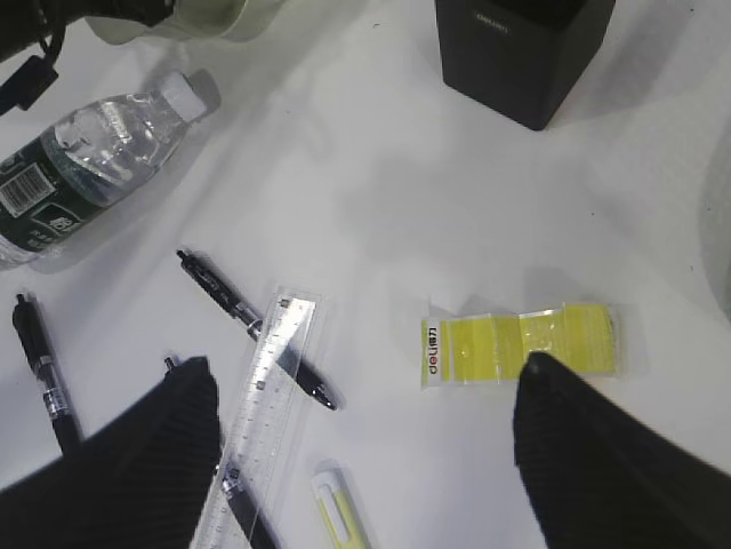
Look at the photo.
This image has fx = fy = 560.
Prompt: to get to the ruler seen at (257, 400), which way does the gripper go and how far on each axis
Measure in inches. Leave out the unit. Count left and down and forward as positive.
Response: (2.4, 5.8, 6.8)

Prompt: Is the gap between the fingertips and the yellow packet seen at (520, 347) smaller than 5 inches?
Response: no

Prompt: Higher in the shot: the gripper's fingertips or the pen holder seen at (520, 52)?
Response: the pen holder seen at (520, 52)

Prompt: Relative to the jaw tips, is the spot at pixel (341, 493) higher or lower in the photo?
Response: lower

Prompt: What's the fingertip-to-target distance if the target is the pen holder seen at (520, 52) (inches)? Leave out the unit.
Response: 8.7

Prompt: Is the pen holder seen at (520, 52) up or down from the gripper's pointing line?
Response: up

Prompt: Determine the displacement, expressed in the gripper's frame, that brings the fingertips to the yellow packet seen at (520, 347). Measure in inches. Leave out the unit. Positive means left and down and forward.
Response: (-3.6, 4.2, 6.5)

